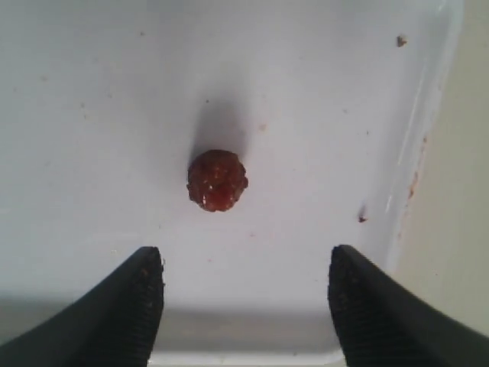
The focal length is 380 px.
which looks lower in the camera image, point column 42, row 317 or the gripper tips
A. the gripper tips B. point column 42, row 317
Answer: B
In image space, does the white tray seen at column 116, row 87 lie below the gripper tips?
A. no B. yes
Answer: A
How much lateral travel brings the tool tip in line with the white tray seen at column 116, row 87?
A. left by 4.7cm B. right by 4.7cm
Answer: A
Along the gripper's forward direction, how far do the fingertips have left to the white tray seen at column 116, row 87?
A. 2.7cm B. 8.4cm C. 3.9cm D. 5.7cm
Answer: C
